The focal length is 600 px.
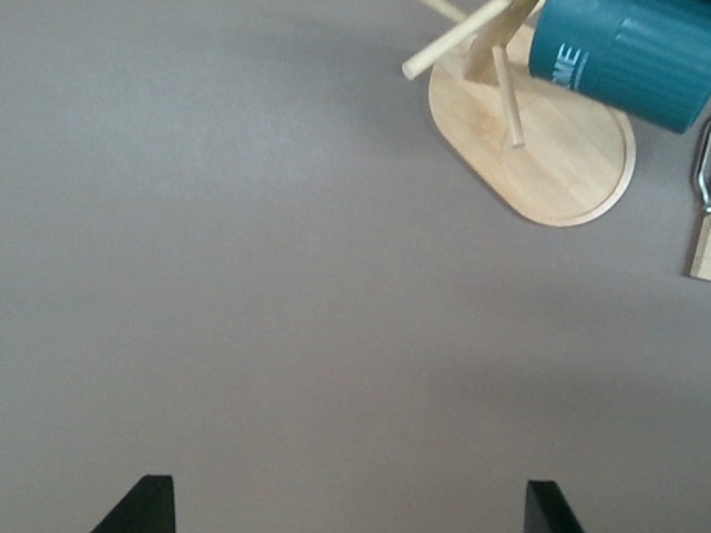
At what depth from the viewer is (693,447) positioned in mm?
588

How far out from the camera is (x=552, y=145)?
563mm

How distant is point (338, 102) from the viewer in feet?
1.897

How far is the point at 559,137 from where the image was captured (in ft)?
1.844

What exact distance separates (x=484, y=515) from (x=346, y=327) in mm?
248

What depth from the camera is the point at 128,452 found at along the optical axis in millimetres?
630

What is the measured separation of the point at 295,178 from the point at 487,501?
38.6 centimetres

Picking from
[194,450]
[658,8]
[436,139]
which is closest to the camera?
[658,8]

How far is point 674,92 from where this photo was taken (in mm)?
306

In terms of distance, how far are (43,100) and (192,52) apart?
0.504 feet

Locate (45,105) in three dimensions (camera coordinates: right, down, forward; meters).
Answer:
(-0.300, -0.156, 0.597)

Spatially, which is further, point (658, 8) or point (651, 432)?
point (651, 432)

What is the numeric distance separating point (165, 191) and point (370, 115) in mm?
215

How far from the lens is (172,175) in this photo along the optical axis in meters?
0.596

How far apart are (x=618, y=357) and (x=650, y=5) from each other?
0.383 meters

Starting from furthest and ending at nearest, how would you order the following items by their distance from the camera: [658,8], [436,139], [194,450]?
[194,450], [436,139], [658,8]

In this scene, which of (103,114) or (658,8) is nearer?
(658,8)

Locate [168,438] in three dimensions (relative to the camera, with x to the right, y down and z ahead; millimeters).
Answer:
(-195, 180, 626)

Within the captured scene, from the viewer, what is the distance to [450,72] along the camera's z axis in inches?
22.07

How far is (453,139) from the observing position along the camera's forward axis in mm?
567

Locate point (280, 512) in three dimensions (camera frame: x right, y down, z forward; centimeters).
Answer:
(-8.0, 26.1, 62.6)

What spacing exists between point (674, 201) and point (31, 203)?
2.081 feet
